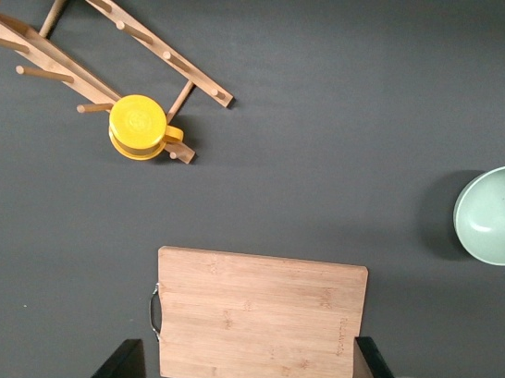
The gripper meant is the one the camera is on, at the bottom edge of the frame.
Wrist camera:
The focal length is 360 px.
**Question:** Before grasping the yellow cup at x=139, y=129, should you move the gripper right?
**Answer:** no

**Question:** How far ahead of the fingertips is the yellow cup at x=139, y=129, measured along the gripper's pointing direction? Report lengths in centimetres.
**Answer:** 28.6 cm

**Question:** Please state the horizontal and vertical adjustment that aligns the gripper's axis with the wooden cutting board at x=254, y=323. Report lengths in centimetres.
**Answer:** left 1.9 cm, down 13.1 cm

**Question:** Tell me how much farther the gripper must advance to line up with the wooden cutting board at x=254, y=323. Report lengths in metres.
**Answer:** 0.406 m

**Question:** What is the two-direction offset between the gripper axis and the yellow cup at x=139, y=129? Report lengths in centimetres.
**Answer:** left 15.3 cm, up 15.5 cm

